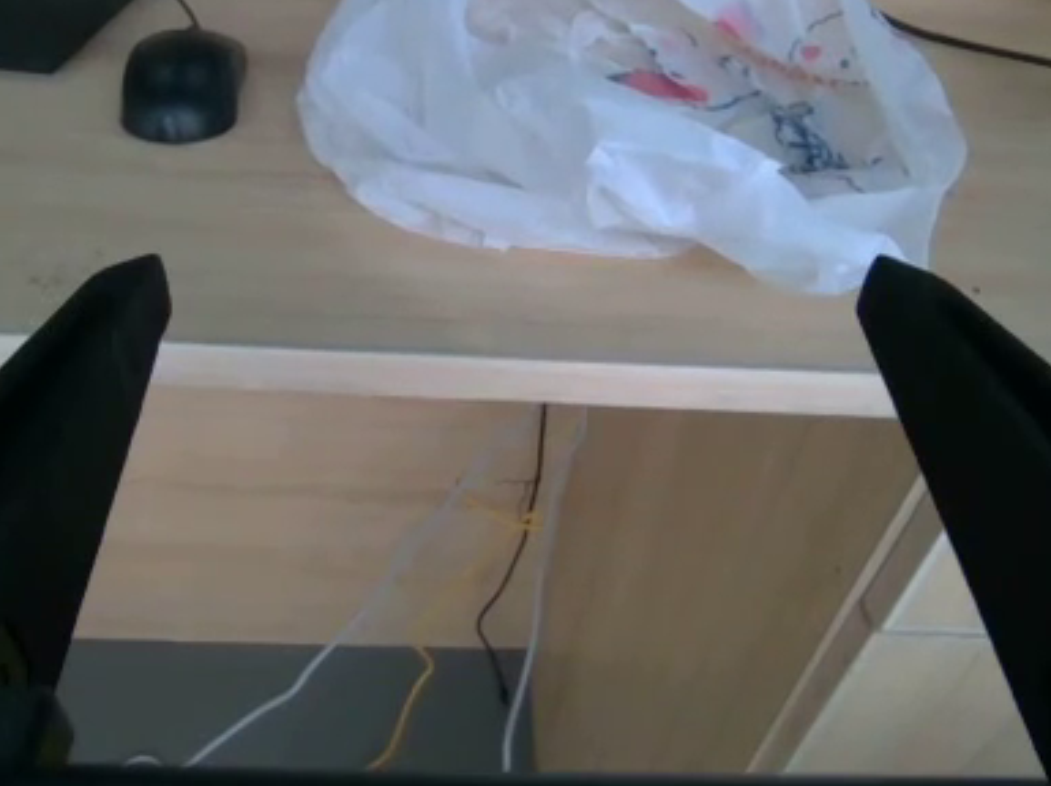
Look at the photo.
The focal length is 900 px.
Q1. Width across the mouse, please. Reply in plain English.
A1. The mouse is roughly 0.05 m across.

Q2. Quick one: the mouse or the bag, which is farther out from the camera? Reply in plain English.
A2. Comparing the bag with the mouse, the object at greater depth is the bag.

